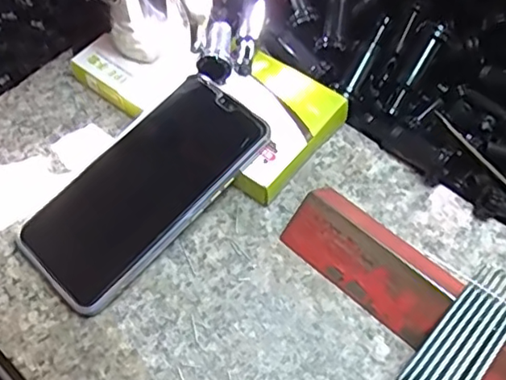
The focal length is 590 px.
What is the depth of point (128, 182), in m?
0.358
